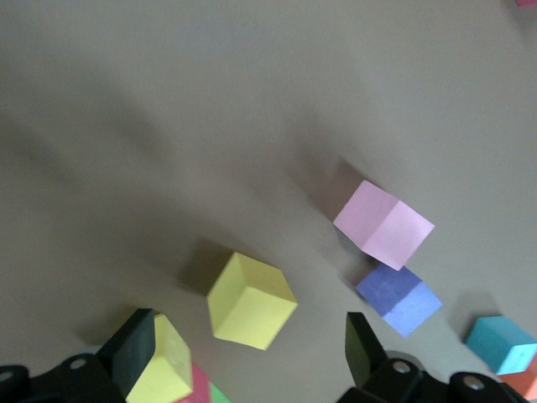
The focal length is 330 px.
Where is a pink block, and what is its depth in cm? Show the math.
Position in the image: (375, 220)
Endpoints: (348, 201), (415, 250)
Size in the image = sqrt((415 - 348)**2 + (250 - 201)**2) = 83 px
Physical size ~ 8.4 cm
Depth = focal length * physical size / size in the image = 330 * 8.4 / 83 = 33.4 cm
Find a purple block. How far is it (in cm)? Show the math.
Position in the image: (384, 285)
Endpoints: (369, 302), (405, 267)
Size in the image = sqrt((405 - 369)**2 + (302 - 267)**2) = 50 px
Physical size ~ 6.0 cm
Depth = focal length * physical size / size in the image = 330 * 6.0 / 50 = 39.6 cm
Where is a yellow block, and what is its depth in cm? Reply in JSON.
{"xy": [250, 298], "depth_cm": 29.8}
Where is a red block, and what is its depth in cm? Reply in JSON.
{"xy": [523, 382], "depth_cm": 58.6}
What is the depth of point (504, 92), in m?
0.363
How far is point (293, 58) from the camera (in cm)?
28.4
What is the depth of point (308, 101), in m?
0.304
